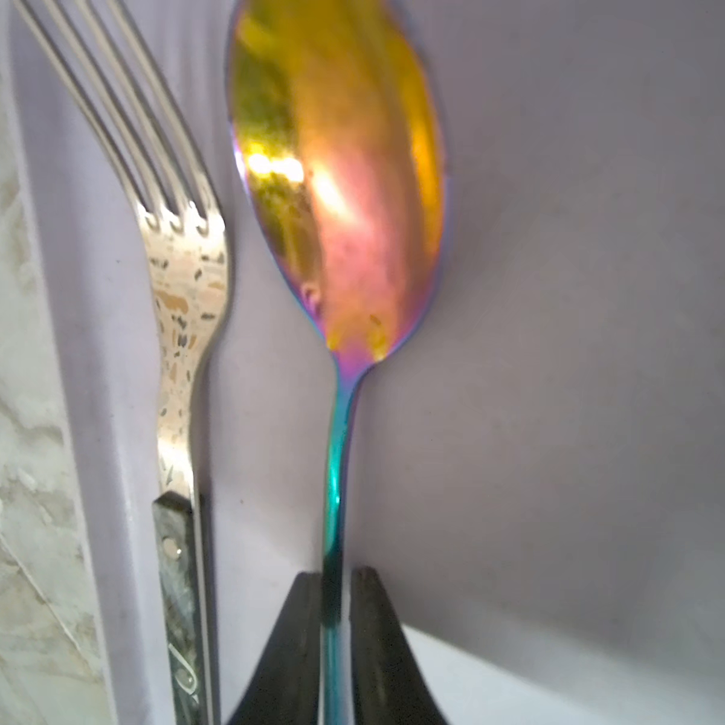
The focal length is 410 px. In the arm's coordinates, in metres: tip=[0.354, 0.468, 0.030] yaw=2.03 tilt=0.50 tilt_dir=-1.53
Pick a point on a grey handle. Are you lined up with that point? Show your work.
Grey handle: at (179, 557)
Spot straight below the gripper: (340, 591)
Error right in the picture ≈ -0.042 m
Error up in the picture ≈ 0.001 m
Picture right, in the arm's axes = (cos(yaw), sin(yaw)) = (cos(2.03), sin(2.03)) = (-0.443, 0.896)
Picture up, in the arm's axes = (-sin(yaw), cos(yaw)) = (-0.896, -0.443)
Move = error right × picture right + error up × picture up = -0.042 × (-0.443, 0.896) + 0.001 × (-0.896, -0.443) = (0.018, -0.038) m
Target = tip + move = (0.354, 0.468) + (0.018, -0.038) = (0.372, 0.430) m
Distance to move = √(0.018² + (-0.038)²) = 0.042 m
Lined up (within 0.02 m)? 0.042 ≥ 0.02, so no
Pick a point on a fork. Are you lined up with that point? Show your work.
Fork: at (159, 170)
Spot straight below the gripper: (340, 591)
Error right in the picture ≈ -0.043 m
Error up in the picture ≈ 0.088 m
Picture right, in the arm's axes = (cos(yaw), sin(yaw)) = (cos(2.03), sin(2.03)) = (-0.443, 0.896)
Picture up, in the arm's axes = (-sin(yaw), cos(yaw)) = (-0.896, -0.443)
Move = error right × picture right + error up × picture up = -0.043 × (-0.443, 0.896) + 0.088 × (-0.896, -0.443) = (-0.060, -0.078) m
Target = tip + move = (0.354, 0.468) + (-0.060, -0.078) = (0.294, 0.390) m
Distance to move = √((-0.060)² + (-0.078)²) = 0.098 m
Lined up (within 0.02 m)? 0.098 ≥ 0.02, so no
